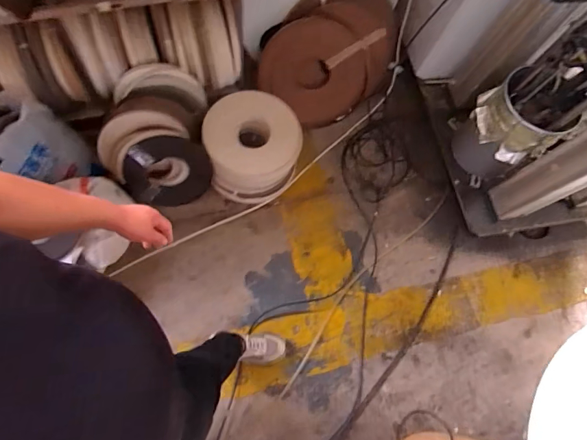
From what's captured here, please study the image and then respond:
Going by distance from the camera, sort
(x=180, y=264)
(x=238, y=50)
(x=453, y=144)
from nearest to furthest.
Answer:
(x=238, y=50) → (x=180, y=264) → (x=453, y=144)

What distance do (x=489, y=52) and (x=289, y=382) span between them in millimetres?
1448

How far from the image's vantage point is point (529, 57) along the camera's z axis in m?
1.39

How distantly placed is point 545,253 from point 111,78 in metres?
1.86

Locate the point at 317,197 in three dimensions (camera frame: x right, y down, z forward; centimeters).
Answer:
(10.1, -9.7, 171.3)

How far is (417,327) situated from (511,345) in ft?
1.09

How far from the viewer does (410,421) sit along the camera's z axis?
144.1cm

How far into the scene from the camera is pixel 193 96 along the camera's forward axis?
146.2cm

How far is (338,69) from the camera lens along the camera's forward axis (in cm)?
168.5

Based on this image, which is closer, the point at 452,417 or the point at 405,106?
the point at 452,417

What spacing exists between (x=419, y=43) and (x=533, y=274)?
107.9 centimetres

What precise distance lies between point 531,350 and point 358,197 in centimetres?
90.0

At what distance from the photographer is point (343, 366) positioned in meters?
1.47

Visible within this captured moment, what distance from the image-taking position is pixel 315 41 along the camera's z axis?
1606 mm

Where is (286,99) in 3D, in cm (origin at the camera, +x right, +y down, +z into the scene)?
(-3.1, -53.3, 172.3)

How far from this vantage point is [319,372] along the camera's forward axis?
1451 millimetres

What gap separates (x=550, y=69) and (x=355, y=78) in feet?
2.31

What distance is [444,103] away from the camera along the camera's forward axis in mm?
1704

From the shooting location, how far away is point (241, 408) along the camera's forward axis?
1.38m

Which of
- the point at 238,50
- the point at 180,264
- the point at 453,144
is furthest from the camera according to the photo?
the point at 453,144

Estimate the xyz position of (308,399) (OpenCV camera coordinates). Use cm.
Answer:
(5.3, 64.2, 140.1)

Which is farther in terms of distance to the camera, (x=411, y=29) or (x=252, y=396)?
(x=411, y=29)

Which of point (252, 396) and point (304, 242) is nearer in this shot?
point (252, 396)
